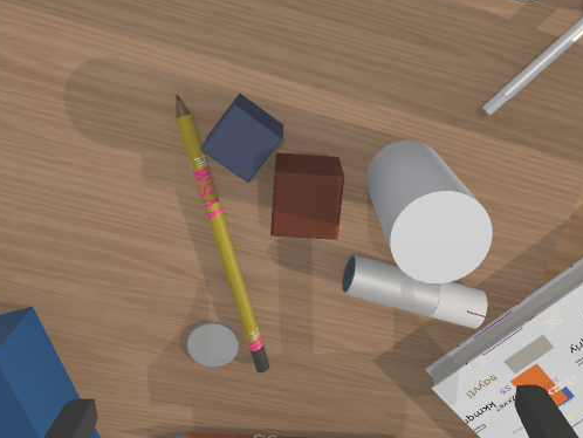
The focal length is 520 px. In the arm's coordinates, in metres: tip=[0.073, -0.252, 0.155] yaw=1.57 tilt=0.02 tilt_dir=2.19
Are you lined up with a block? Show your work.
Block: pixel (307, 196)
Going straight down, the gripper lands at: (299, 191)
Offset right in the picture ≈ 0.003 m
Offset up in the picture ≈ -0.002 m
Picture right, in the arm's axes = (cos(yaw), sin(yaw)) = (cos(1.57), sin(1.57)) = (0.001, 1.000)
Picture up, in the arm's axes = (-sin(yaw), cos(yaw)) = (-1.000, 0.001)
Move = offset right × picture right + offset up × picture up = 0.003 × (0.001, 1.000) + (-0.002) × (-1.000, 0.001) = (0.002, 0.003) m
Target = tip + move = (0.073, -0.252) + (0.002, 0.003) = (0.075, -0.249) m
Length of the move = √(0.002² + 0.003²) = 0.004 m
Lined up (within 0.02 m)? 0.004 < 0.02, so yes
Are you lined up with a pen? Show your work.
Pen: pixel (220, 233)
Going straight down, the gripper lands at: (299, 191)
Offset right in the picture ≈ -0.035 m
Offset up in the picture ≈ -0.027 m
Picture right, in the arm's axes = (cos(yaw), sin(yaw)) = (cos(1.57), sin(1.57)) = (0.001, 1.000)
Picture up, in the arm's axes = (-sin(yaw), cos(yaw)) = (-1.000, 0.001)
Move = offset right × picture right + offset up × picture up = -0.035 × (0.001, 1.000) + (-0.027) × (-1.000, 0.001) = (0.027, -0.035) m
Target = tip + move = (0.073, -0.252) + (0.027, -0.035) = (0.100, -0.287) m
Length of the move = √(0.027² + (-0.035)²) = 0.044 m
Lined up (within 0.02 m)? 0.044 ≥ 0.02, so no
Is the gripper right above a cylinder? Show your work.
Cylinder: pixel (427, 213)
Going straight down, the gripper lands at: (299, 191)
Offset right in the picture ≈ 0.043 m
Offset up in the picture ≈ 0.004 m
Picture right, in the arm's axes = (cos(yaw), sin(yaw)) = (cos(1.57), sin(1.57)) = (0.001, 1.000)
Picture up, in the arm's axes = (-sin(yaw), cos(yaw)) = (-1.000, 0.001)
Move = offset right × picture right + offset up × picture up = 0.043 × (0.001, 1.000) + 0.004 × (-1.000, 0.001) = (-0.004, 0.043) m
Target = tip + move = (0.073, -0.252) + (-0.004, 0.043) = (0.069, -0.209) m
Length of the move = √((-0.004)² + 0.043²) = 0.043 m
Lined up (within 0.02 m)? 0.043 ≥ 0.02, so no
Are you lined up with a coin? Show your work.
Coin: pixel (213, 344)
Going straight down, the gripper lands at: (299, 191)
Offset right in the picture ≈ -0.043 m
Offset up in the picture ≈ -0.089 m
Picture right, in the arm's axes = (cos(yaw), sin(yaw)) = (cos(1.57), sin(1.57)) = (0.001, 1.000)
Picture up, in the arm's axes = (-sin(yaw), cos(yaw)) = (-1.000, 0.001)
Move = offset right × picture right + offset up × picture up = -0.043 × (0.001, 1.000) + (-0.089) × (-1.000, 0.001) = (0.089, -0.043) m
Target = tip + move = (0.073, -0.252) + (0.089, -0.043) = (0.162, -0.295) m
Length of the move = √(0.089² + (-0.043)²) = 0.099 m
Lined up (within 0.02 m)? 0.099 ≥ 0.02, so no
